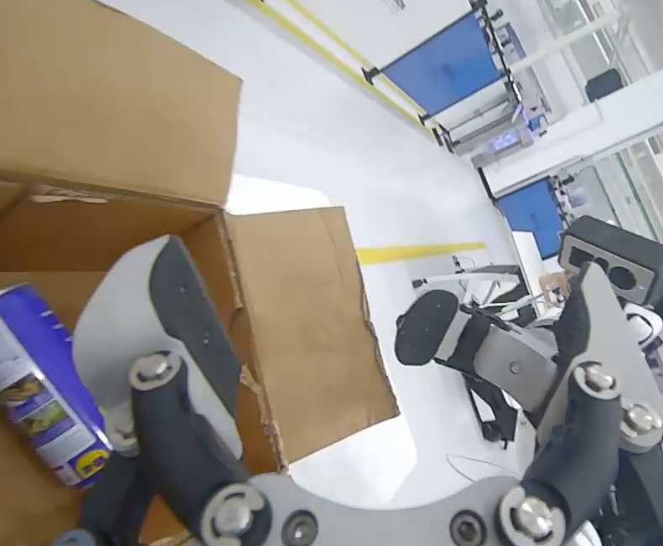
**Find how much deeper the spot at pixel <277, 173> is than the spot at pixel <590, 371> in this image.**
approx. 1.80 m

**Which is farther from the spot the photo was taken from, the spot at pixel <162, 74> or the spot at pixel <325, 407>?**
the spot at pixel <325, 407>

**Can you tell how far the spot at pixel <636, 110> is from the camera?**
approx. 4.32 m

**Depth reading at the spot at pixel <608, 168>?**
approx. 5.27 m

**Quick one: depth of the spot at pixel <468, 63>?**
approx. 3.44 m

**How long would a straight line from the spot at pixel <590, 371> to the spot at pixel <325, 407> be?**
approx. 0.32 m

